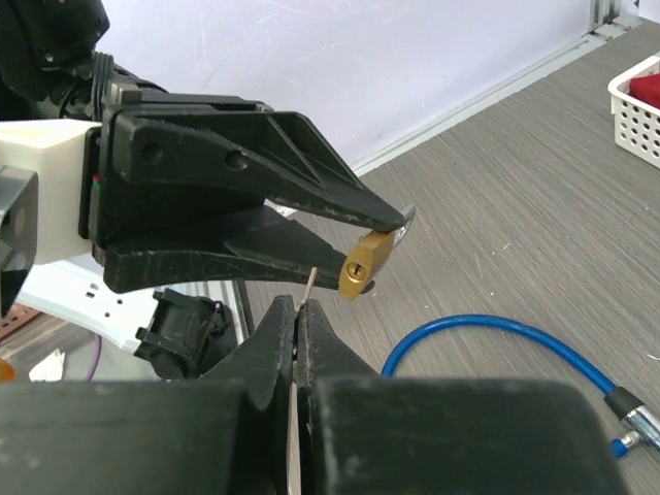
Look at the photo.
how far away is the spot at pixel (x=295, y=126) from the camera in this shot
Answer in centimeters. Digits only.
22.5

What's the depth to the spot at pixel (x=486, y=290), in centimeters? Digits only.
51.2

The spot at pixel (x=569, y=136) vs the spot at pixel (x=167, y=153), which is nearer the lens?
spot at pixel (x=167, y=153)

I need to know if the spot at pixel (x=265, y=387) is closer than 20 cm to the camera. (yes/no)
yes

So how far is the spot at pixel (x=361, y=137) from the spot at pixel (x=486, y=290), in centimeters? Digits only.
38.5

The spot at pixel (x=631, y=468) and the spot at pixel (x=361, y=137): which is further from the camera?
spot at pixel (x=361, y=137)

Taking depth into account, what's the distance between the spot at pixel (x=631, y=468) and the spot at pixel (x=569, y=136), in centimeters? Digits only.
40.5

